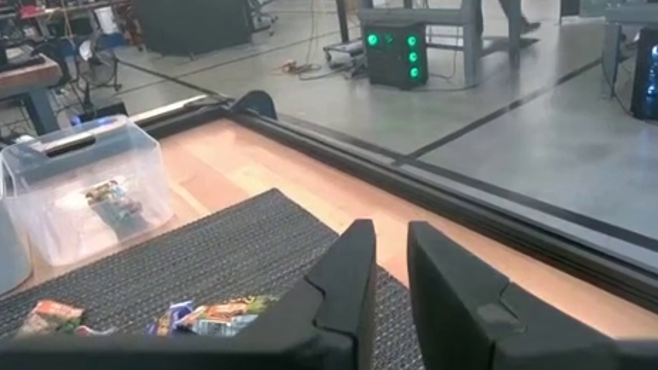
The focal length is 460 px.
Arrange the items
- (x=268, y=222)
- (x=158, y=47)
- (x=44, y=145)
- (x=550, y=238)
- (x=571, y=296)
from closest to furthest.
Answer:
(x=571, y=296) → (x=550, y=238) → (x=268, y=222) → (x=44, y=145) → (x=158, y=47)

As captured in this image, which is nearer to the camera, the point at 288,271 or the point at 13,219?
the point at 288,271

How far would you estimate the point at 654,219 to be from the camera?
5.450ft

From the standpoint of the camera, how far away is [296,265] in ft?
1.249

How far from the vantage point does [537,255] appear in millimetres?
341

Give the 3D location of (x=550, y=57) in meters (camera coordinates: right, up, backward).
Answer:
(1.707, 0.982, -3.415)

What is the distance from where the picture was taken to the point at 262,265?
0.389 metres

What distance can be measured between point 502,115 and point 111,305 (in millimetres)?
2730

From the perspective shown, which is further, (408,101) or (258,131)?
(408,101)

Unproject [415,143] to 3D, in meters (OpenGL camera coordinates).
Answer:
(0.477, 0.233, -2.505)

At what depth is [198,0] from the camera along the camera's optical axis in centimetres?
436.7

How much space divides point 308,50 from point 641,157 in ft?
10.013

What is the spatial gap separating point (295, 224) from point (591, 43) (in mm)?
3926

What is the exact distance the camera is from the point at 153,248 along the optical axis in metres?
0.447

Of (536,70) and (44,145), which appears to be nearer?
(44,145)

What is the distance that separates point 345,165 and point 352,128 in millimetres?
2360

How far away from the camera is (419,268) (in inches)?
3.54

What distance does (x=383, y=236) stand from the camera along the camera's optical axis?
1.295ft

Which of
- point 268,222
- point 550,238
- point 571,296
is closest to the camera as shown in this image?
point 571,296

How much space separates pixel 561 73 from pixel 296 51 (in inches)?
94.72

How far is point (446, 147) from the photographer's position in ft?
8.187

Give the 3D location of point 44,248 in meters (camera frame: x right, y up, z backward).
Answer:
(-0.261, -0.058, -0.433)

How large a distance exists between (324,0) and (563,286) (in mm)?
4510
